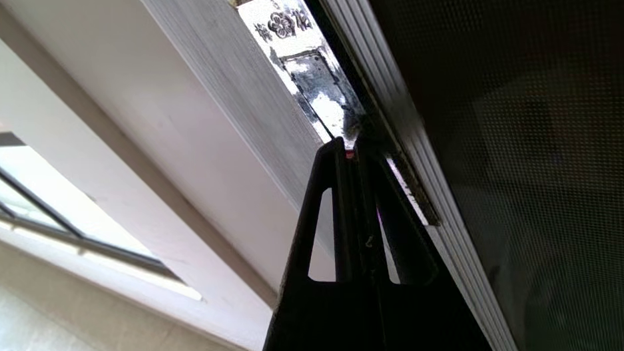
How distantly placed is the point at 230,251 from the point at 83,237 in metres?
1.421

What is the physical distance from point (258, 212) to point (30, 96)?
1.391 ft

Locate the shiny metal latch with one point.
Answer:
(313, 84)

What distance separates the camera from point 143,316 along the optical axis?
7.457 ft

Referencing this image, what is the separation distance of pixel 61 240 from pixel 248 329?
53.71 inches

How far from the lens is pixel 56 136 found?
32.31 inches

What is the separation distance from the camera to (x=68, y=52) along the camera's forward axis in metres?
0.602

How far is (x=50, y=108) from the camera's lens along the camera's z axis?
714 mm

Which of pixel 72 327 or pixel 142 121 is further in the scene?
pixel 72 327

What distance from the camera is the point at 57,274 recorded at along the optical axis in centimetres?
294.0

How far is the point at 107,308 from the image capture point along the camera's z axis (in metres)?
2.457

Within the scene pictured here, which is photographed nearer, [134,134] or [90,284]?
[134,134]

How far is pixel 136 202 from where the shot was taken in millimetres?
917

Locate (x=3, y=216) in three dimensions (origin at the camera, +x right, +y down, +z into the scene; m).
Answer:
(-2.010, 0.263, 2.801)

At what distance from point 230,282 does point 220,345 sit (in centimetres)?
101.5

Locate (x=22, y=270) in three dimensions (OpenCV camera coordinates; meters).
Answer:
(-2.176, 0.715, 3.244)

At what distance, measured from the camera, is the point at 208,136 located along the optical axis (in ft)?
1.937
